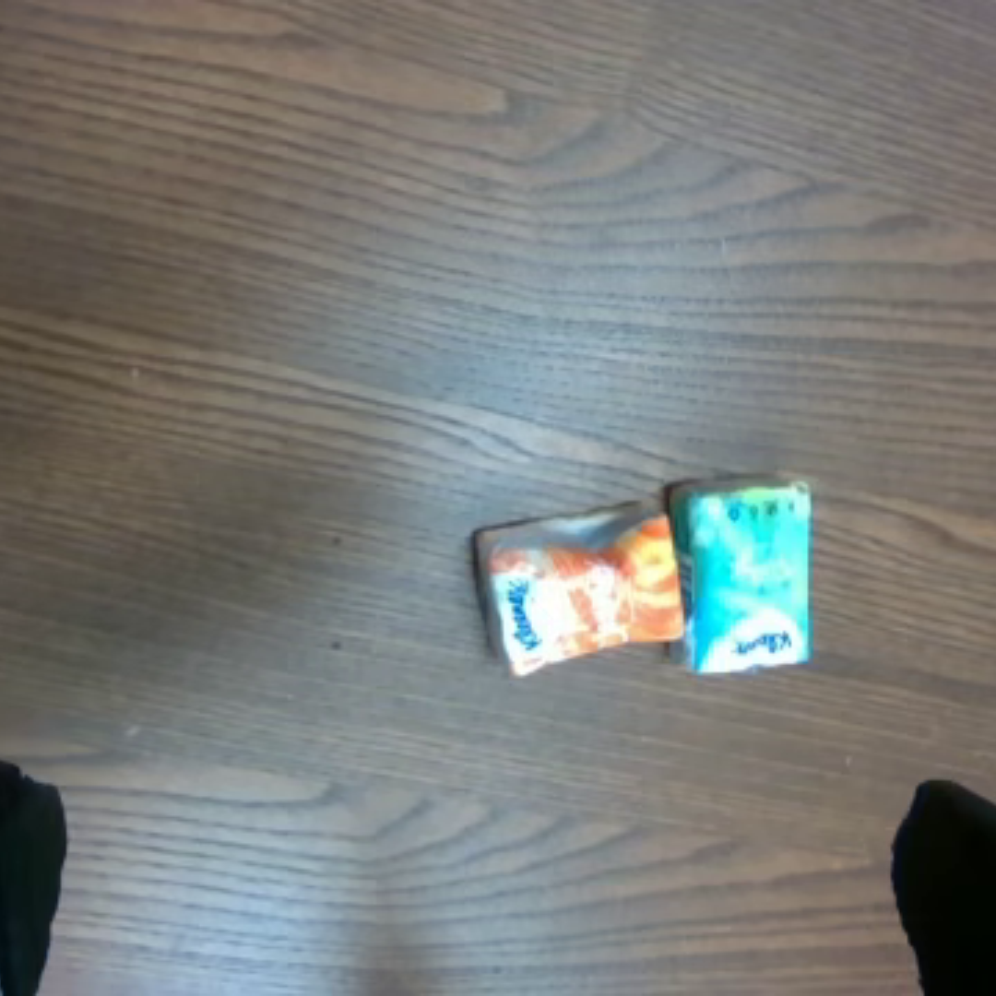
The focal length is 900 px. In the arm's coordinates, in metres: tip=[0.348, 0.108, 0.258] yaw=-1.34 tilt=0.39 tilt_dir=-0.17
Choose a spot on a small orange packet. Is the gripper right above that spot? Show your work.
Small orange packet: at (579, 571)
Spot straight below the gripper: (362, 518)
Error right in the picture ~ 0.080 m
Error up in the picture ~ -0.018 m
Picture right, in the arm's axes = (cos(yaw), sin(yaw)) = (cos(-1.34), sin(-1.34)) = (0.229, -0.973)
Picture up, in the arm's axes = (-sin(yaw), cos(yaw)) = (0.973, 0.229)
Move = error right * picture right + error up * picture up = 0.080 * (0.229, -0.973) + (-0.018) * (0.973, 0.229) = (0.001, -0.082) m
Goal = tip + move = (0.348, 0.108) + (0.001, -0.082) = (0.349, 0.026) m
Length of the move = sqrt(0.001**2 + (-0.082)**2) = 0.082 m
Lined up (within 0.02 m)? 0.082 >= 0.02, so no
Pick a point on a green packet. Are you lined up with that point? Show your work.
Green packet: at (737, 515)
Spot straight below the gripper: (362, 518)
Error right in the picture ~ 0.144 m
Error up in the picture ~ 0.003 m
Picture right, in the arm's axes = (cos(yaw), sin(yaw)) = (cos(-1.34), sin(-1.34)) = (0.229, -0.973)
Picture up, in the arm's axes = (-sin(yaw), cos(yaw)) = (0.973, 0.229)
Move = error right * picture right + error up * picture up = 0.144 * (0.229, -0.973) + 0.003 * (0.973, 0.229) = (0.036, -0.139) m
Goal = tip + move = (0.348, 0.108) + (0.036, -0.139) = (0.384, -0.031) m
Length of the move = sqrt(0.036**2 + (-0.139)**2) = 0.144 m
Lined up (within 0.02 m)? 0.144 >= 0.02, so no
